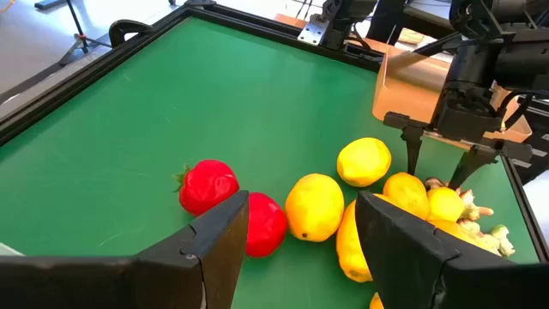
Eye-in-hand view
farthest of the point at 29,62 and the point at 274,101: the point at 29,62
point-to-point distance the point at 274,101–the point at 29,62: 228.7 centimeters
sensor-to-point at 236,133 distance: 42.9 centimeters
closer to viewer the point at 193,139 vs the point at 303,214: the point at 303,214
the point at 428,292 depth estimate: 6.3 centimeters
range to the point at 127,208: 32.2 centimeters
